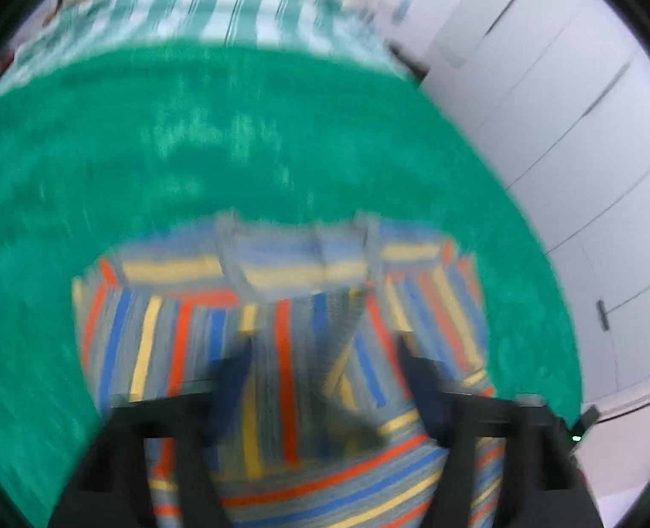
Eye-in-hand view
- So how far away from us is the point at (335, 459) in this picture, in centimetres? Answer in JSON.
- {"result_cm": 17.8}
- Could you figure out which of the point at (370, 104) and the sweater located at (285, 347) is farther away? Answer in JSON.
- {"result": "point at (370, 104)"}
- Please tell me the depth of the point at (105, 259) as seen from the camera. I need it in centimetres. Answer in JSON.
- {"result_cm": 17.9}
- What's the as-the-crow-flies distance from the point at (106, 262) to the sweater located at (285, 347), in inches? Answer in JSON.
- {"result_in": 7.3}
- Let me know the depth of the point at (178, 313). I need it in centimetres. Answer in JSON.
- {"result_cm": 18.9}
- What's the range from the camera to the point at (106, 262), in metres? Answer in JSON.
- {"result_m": 0.179}
